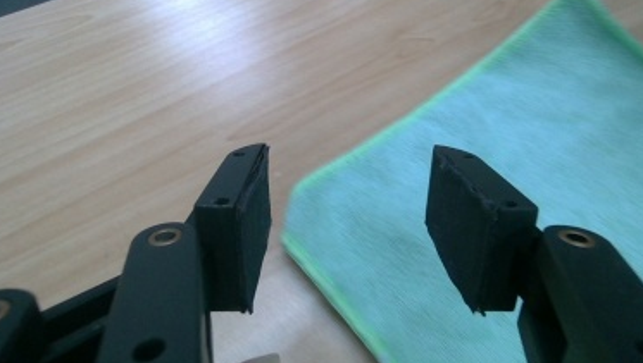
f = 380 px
depth to the point at [497, 339] = 15.4cm
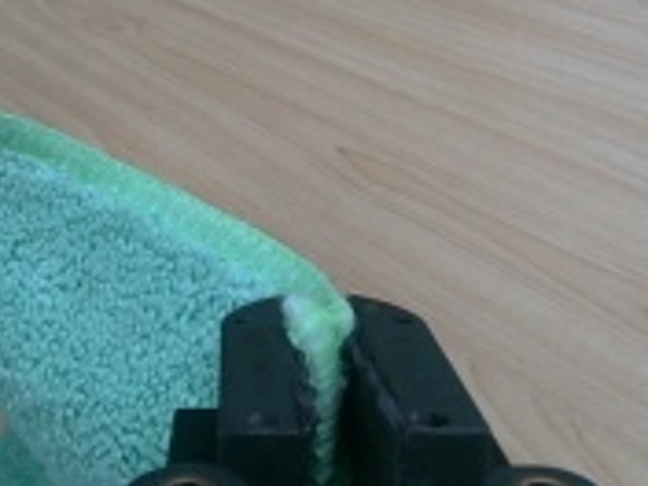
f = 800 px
depth to the towel seen at [101, 300] = 10.6cm
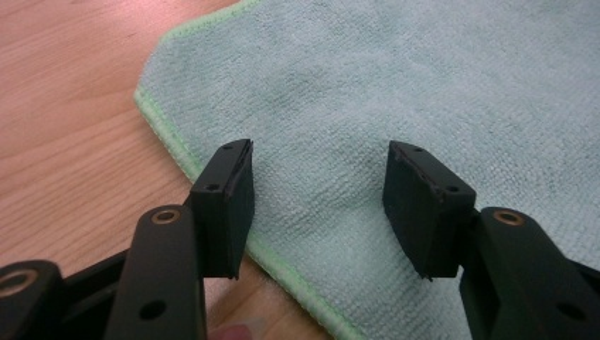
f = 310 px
depth to the stitched hem seen at [166, 139] = 10.5cm
